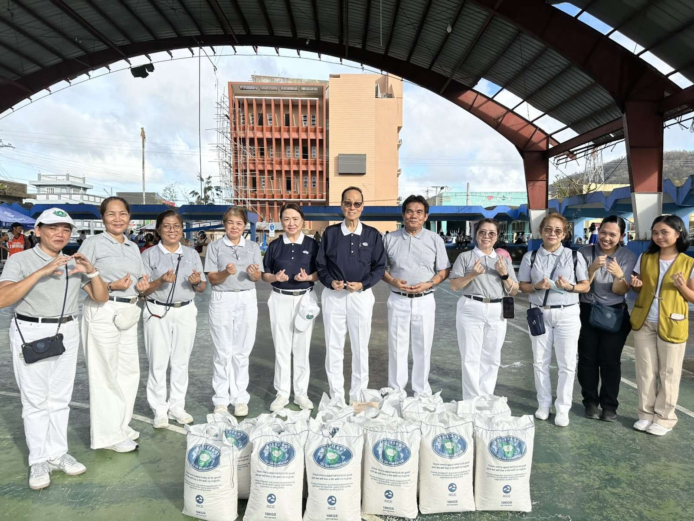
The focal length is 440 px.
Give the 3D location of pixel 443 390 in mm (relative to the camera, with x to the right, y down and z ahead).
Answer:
(1030, 1381, 4648)

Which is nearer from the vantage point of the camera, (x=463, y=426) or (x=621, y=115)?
(x=463, y=426)

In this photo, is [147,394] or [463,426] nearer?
[463,426]

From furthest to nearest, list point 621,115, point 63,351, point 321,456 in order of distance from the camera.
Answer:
point 621,115
point 63,351
point 321,456

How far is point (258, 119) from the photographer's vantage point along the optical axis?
46.2 metres

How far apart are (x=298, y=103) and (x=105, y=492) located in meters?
47.4

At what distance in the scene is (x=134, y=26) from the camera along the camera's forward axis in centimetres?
1598

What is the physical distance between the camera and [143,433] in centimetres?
354

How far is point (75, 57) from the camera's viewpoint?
677 inches

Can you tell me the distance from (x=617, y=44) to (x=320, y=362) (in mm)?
12239

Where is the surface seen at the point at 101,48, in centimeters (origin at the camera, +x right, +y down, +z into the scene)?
(-963, -832, 1711)

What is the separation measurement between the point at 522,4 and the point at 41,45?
16.3 m

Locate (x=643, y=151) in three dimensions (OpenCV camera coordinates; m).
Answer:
(8.64, -3.17, 12.68)

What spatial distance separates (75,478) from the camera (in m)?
2.90

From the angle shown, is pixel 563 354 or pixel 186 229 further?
pixel 186 229

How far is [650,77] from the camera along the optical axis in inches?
470

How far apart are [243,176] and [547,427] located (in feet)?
147

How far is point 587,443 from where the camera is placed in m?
3.42

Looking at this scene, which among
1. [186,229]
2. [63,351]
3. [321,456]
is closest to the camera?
[321,456]

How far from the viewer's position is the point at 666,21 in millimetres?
10250

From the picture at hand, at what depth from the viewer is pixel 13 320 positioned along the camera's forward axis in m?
2.73

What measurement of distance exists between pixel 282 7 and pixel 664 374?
16005 millimetres

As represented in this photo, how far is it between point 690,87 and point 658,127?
58.8 inches
